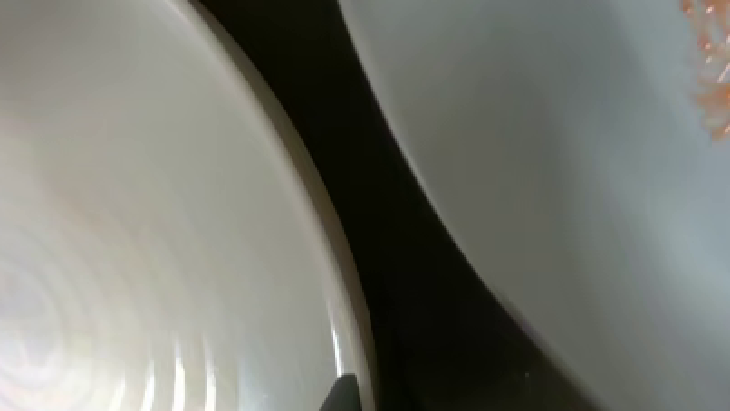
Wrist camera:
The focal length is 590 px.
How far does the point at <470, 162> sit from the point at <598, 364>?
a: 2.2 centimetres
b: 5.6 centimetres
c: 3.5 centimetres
c

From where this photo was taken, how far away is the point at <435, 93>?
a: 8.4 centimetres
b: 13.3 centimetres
a

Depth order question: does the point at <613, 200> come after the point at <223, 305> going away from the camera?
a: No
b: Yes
a

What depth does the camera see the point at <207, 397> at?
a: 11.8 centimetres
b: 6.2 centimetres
a

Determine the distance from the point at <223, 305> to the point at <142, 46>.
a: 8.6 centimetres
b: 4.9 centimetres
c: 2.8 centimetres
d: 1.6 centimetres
b

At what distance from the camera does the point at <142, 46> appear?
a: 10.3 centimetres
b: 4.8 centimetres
a

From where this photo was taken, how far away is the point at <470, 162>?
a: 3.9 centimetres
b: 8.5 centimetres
b

